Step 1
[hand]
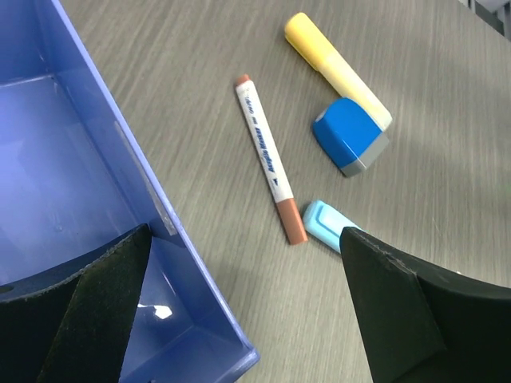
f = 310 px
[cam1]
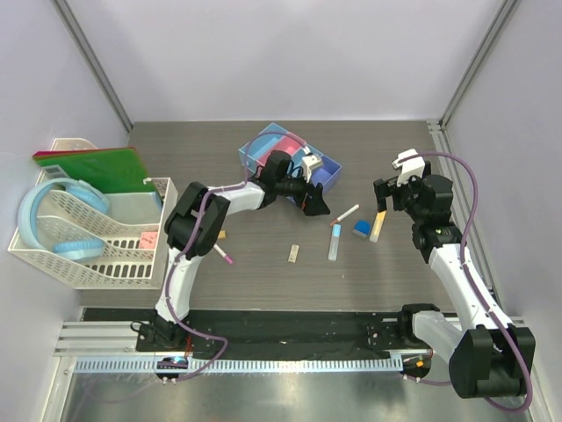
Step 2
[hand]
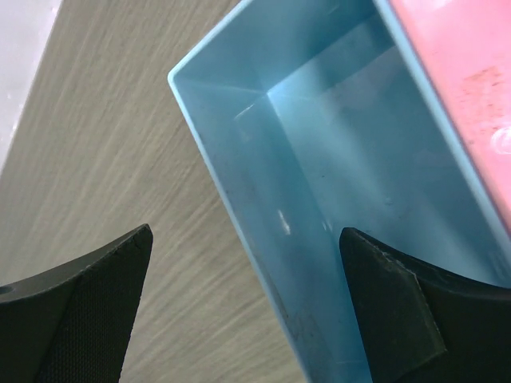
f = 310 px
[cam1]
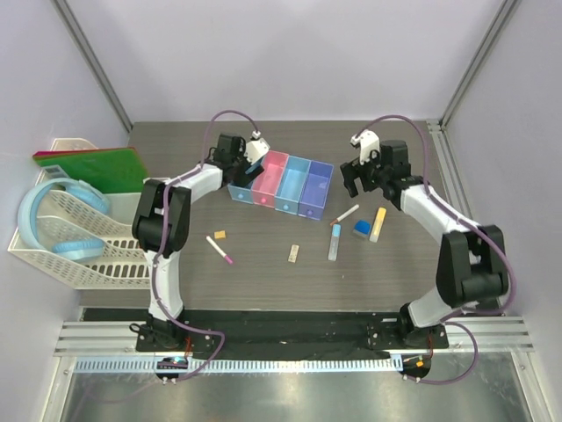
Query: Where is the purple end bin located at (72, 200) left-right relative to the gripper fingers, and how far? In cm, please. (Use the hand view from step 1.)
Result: left: 9.0 cm
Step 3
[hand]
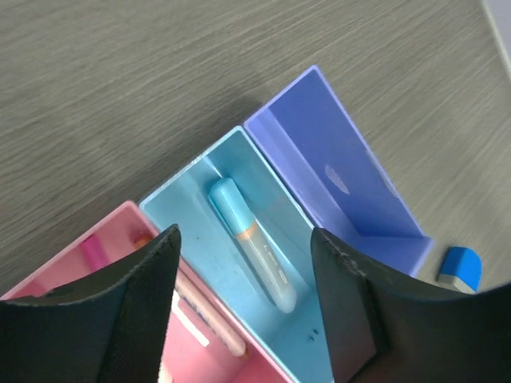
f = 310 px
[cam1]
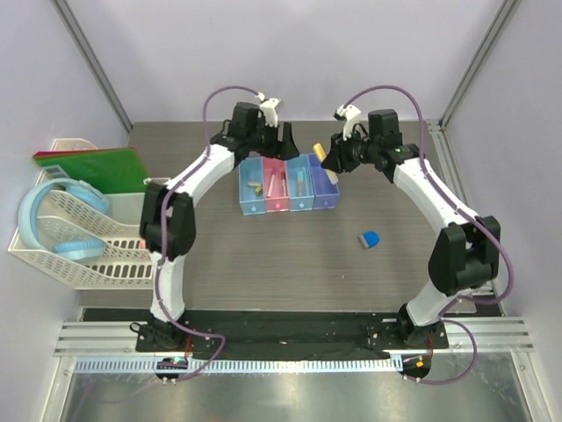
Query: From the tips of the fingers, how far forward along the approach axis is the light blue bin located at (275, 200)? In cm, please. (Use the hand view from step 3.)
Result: 4.8 cm
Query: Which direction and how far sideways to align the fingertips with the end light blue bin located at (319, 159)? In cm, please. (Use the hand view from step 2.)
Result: right: 3.7 cm
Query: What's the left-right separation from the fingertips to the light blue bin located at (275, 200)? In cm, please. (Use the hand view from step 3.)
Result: right: 1.7 cm
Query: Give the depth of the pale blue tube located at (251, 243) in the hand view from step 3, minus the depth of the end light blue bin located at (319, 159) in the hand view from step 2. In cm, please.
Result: 7.1 cm
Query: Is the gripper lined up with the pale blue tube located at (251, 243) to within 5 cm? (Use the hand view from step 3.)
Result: no
